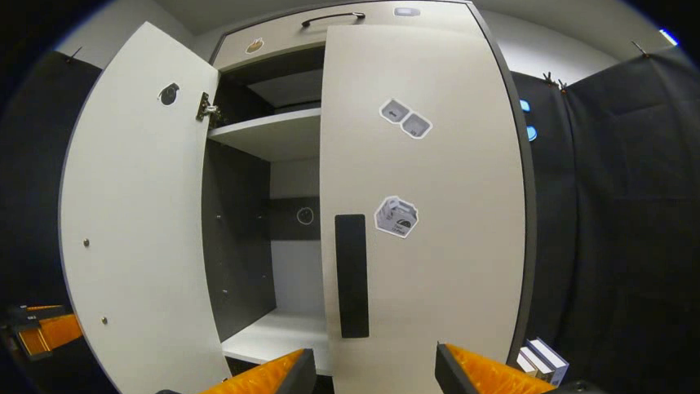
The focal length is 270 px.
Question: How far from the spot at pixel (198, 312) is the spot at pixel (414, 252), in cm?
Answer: Between the spot at pixel (414, 252) and the spot at pixel (198, 312), the distance is 35.1 cm.

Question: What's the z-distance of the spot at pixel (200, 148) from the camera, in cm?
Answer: The range from the camera to the spot at pixel (200, 148) is 38.8 cm.

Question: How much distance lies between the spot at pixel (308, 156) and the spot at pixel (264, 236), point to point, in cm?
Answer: Taking depth into account, the spot at pixel (308, 156) and the spot at pixel (264, 236) are 25.1 cm apart.

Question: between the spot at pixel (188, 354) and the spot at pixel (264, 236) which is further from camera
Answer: Of the spot at pixel (188, 354) and the spot at pixel (264, 236), the more distant from the viewpoint is the spot at pixel (264, 236).

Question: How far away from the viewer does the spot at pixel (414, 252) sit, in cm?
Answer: The distance from the camera to the spot at pixel (414, 252) is 27.6 cm.

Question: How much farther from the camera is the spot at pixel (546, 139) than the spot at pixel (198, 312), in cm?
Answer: Relative to the camera, the spot at pixel (546, 139) is deeper than the spot at pixel (198, 312) by 50.4 cm.

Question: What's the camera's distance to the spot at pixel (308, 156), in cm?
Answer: The distance from the camera to the spot at pixel (308, 156) is 64.6 cm.

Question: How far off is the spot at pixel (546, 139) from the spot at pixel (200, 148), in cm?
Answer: Measured point to point, the spot at pixel (200, 148) and the spot at pixel (546, 139) are 115.6 cm apart.

